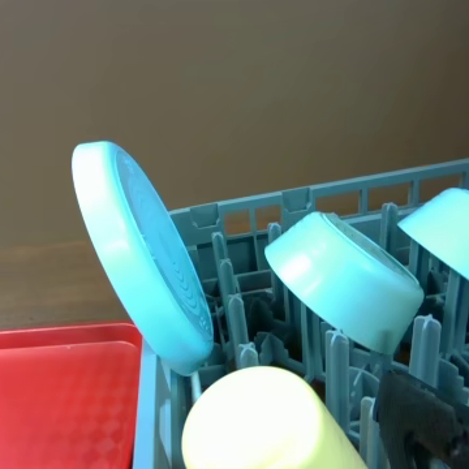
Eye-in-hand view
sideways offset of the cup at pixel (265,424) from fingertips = Right: 32 millimeters
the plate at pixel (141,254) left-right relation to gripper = Left
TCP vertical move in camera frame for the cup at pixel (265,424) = Down
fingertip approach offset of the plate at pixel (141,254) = 99 millimeters
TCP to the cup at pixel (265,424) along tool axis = 38 millimeters
